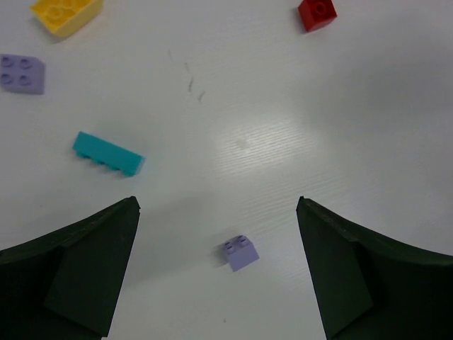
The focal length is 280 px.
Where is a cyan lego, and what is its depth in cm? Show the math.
Pixel: (107, 154)
Endpoints: (74, 141), (140, 168)
Size in the image = √((140 - 74)² + (168 - 141)²) = 71 px
True size ≈ 6.7 cm
Distance from the camera = focal length · true size / size in the image = 280 · 6.7 / 71 = 26.4 cm
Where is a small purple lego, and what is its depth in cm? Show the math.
Pixel: (239, 253)
Endpoints: (226, 259), (253, 244)
Size in the image = √((253 - 226)² + (259 - 244)²) = 31 px
True size ≈ 3.3 cm
Distance from the camera = focal length · true size / size in the image = 280 · 3.3 / 31 = 29.8 cm
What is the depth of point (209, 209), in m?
0.316
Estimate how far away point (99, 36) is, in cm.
29.6
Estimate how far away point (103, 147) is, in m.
0.270
